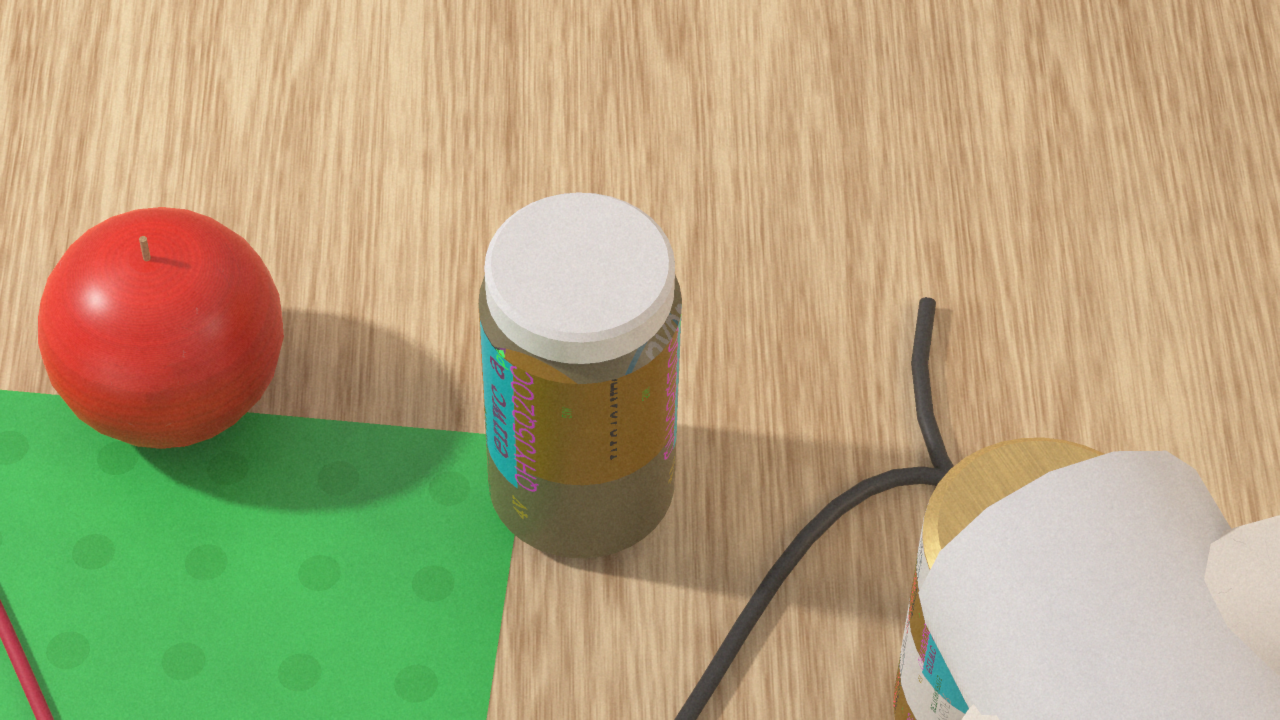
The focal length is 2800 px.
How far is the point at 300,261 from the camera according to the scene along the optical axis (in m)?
1.021

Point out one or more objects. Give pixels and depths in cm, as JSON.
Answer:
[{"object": "jar", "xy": [580, 373], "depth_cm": 85.8}]

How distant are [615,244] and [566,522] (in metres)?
0.107

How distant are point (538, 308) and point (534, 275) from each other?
0.042 feet

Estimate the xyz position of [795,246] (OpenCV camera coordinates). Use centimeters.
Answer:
(5.7, -4.2, 102.8)

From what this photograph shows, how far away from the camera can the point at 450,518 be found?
3.133 ft

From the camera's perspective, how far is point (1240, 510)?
3.154 ft

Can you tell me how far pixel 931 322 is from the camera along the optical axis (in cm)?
100.1

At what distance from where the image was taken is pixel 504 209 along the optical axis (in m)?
1.036

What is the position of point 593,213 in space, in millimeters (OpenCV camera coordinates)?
(-14, -46, 873)

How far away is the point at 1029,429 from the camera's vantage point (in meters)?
0.980

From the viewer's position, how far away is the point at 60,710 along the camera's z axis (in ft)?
2.983

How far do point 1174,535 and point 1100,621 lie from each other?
2.6 cm

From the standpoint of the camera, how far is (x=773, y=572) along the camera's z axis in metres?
0.937

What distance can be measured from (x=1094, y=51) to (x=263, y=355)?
35.7 cm

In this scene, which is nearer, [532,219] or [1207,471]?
[532,219]

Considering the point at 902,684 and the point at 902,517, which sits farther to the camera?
the point at 902,517

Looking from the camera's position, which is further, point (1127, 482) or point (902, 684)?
point (902, 684)
